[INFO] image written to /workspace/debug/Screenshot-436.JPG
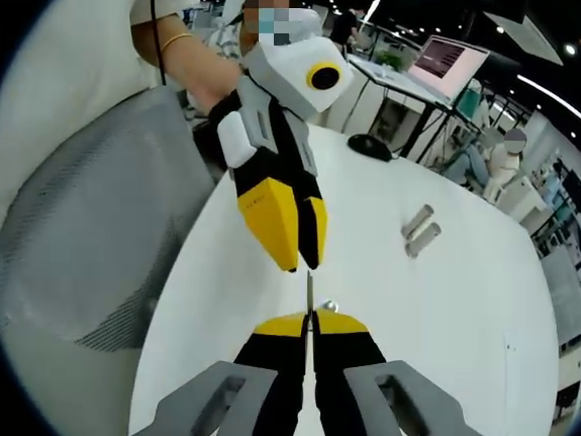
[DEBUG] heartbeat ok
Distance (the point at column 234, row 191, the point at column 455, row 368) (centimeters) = 41.5
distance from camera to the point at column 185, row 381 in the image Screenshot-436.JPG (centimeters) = 13.9
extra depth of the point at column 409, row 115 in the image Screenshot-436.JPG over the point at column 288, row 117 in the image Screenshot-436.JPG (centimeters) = 163.6
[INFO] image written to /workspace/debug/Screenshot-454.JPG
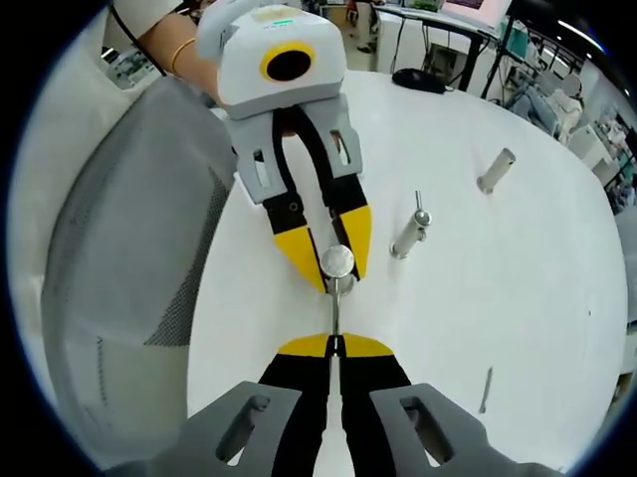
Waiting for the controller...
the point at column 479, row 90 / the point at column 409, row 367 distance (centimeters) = 214.2
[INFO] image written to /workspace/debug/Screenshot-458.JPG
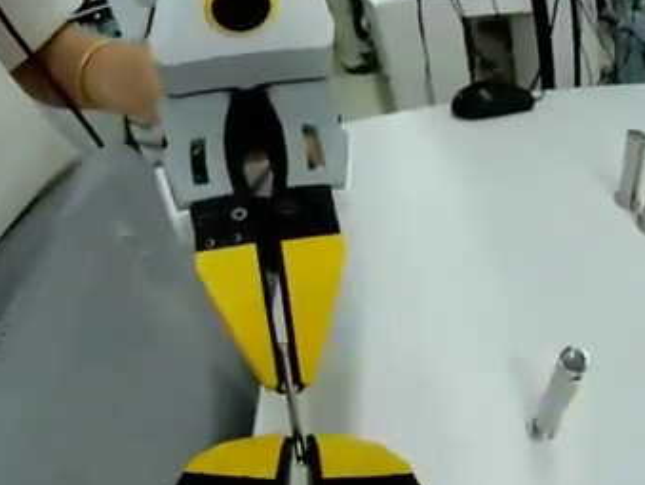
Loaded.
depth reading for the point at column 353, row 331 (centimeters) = 25.4
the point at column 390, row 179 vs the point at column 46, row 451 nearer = point at column 46, row 451
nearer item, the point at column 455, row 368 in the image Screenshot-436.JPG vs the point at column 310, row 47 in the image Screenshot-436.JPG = point at column 310, row 47 in the image Screenshot-436.JPG
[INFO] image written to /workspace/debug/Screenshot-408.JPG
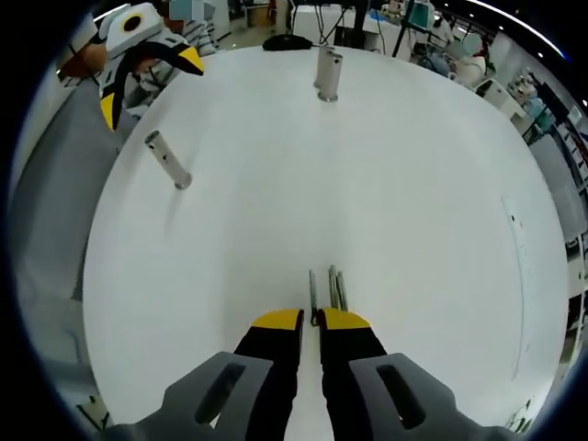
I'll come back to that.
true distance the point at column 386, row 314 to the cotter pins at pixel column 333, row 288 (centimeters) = 4.5
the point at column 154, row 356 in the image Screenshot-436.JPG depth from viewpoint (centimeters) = 14.4
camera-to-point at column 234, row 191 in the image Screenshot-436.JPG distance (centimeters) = 29.7
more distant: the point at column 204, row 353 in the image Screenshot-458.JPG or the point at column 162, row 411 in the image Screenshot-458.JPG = point at column 204, row 353 in the image Screenshot-458.JPG
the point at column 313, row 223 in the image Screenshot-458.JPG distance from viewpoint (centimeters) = 13.4
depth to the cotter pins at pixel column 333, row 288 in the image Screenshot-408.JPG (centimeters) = 12.9
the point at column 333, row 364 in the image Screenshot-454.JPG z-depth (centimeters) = 15.4
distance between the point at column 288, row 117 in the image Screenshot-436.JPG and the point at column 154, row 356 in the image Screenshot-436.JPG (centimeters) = 25.4
